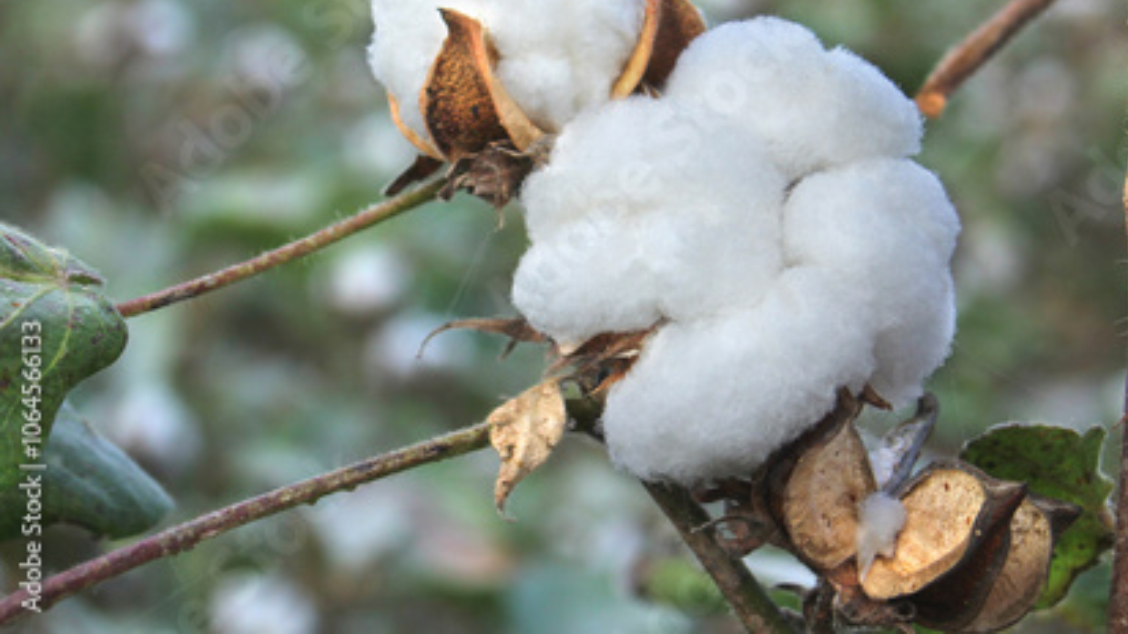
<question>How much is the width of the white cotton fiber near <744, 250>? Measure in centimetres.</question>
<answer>Approximately 6.0 cm</answer>
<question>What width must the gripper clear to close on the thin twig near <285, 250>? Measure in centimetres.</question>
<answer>Approximately 0.2 cm</answer>
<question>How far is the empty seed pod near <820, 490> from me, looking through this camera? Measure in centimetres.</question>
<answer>Approximately 29.1 cm</answer>
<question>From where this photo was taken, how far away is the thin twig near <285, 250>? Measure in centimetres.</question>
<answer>Approximately 31.3 cm</answer>
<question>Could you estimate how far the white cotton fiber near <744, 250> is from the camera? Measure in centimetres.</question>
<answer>Approximately 29.6 cm</answer>
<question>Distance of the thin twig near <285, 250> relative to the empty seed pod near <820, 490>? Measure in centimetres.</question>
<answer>Approximately 8.1 cm</answer>
